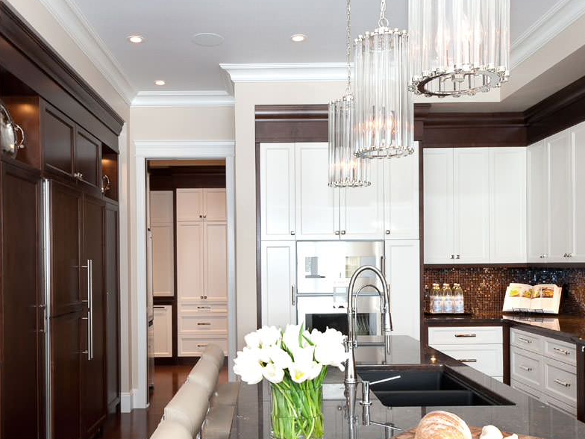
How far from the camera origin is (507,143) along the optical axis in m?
5.58

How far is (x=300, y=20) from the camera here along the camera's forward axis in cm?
412

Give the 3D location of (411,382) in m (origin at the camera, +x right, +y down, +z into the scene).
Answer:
(0.53, 0.73, 2.67)

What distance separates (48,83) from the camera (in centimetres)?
376

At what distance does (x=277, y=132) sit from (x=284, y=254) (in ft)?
3.31

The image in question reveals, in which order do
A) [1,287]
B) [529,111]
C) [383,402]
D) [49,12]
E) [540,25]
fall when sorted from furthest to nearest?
[529,111] > [540,25] > [49,12] > [1,287] > [383,402]

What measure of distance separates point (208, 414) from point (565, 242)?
3216mm

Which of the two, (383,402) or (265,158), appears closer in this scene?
(383,402)

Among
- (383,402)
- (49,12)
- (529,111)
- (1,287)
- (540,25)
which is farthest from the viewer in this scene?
(529,111)

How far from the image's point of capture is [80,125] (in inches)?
175

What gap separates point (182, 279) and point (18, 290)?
5343 mm

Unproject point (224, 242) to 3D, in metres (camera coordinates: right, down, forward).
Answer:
(-0.96, 0.33, 8.49)

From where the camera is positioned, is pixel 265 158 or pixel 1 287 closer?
pixel 1 287

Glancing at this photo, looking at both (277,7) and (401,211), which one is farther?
(401,211)

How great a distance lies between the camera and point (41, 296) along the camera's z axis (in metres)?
3.59

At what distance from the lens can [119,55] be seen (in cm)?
471

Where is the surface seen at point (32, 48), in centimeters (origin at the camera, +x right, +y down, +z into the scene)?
(-146, -95, 340)

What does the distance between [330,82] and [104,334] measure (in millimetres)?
2805

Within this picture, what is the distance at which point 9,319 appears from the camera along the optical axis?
3056 millimetres

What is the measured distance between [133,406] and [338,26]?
3.87 meters

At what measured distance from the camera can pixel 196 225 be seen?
8.55 m

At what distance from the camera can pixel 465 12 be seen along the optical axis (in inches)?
53.0

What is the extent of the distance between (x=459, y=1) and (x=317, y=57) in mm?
3600
